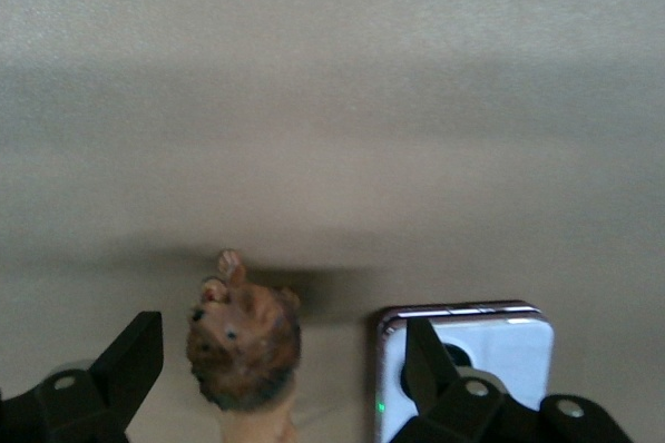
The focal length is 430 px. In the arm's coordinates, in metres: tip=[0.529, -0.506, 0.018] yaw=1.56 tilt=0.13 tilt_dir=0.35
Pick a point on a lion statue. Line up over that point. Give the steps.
Lion statue: pixel (244, 346)
Going straight down, the gripper lands at: (284, 343)
Offset right in the image ≈ -0.013 m
Offset up in the image ≈ 0.010 m
Image right, in the arm's axes = (cos(yaw), sin(yaw)) = (cos(1.56), sin(1.56)) = (0.011, 1.000)
Image up, in the arm's axes = (-sin(yaw), cos(yaw)) = (-1.000, 0.011)
Move = offset right × image right + offset up × image up = -0.013 × (0.011, 1.000) + 0.010 × (-1.000, 0.011) = (-0.010, -0.013) m
New position = tip + move = (0.529, -0.506) + (-0.010, -0.013) = (0.519, -0.519) m
Distance to move = √((-0.010)² + (-0.013)²) = 0.016 m
Lined up already (within 0.02 m)? 0.016 < 0.02, so yes
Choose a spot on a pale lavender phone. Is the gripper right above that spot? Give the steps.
Pale lavender phone: pixel (476, 336)
Going straight down, the gripper lands at: (284, 343)
Offset right in the image ≈ 0.078 m
Offset up in the image ≈ -0.005 m
Image right, in the arm's axes = (cos(yaw), sin(yaw)) = (cos(1.56), sin(1.56)) = (0.011, 1.000)
Image up, in the arm's axes = (-sin(yaw), cos(yaw)) = (-1.000, 0.011)
Move = offset right × image right + offset up × image up = 0.078 × (0.011, 1.000) + (-0.005) × (-1.000, 0.011) = (0.006, 0.078) m
New position = tip + move = (0.529, -0.506) + (0.006, 0.078) = (0.535, -0.428) m
Distance to move = √(0.006² + 0.078²) = 0.078 m
Lined up (within 0.02 m)? 0.078 ≥ 0.02, so no
